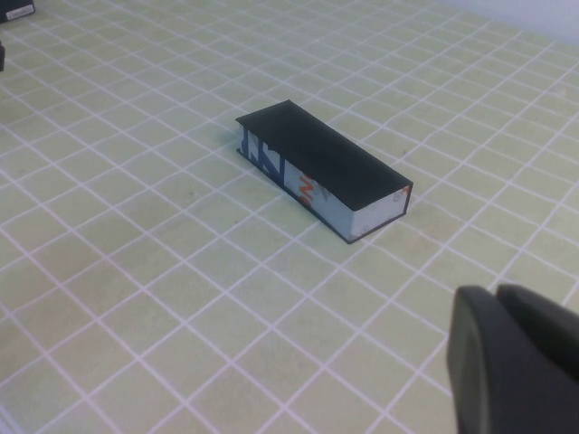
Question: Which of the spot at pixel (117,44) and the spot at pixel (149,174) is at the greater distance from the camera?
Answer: spot at pixel (117,44)

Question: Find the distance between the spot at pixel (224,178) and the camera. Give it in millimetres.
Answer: 536

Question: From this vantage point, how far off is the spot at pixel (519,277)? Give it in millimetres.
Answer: 454

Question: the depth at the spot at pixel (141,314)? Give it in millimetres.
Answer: 411

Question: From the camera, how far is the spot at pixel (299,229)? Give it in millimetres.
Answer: 484

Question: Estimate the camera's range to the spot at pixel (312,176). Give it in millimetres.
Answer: 471

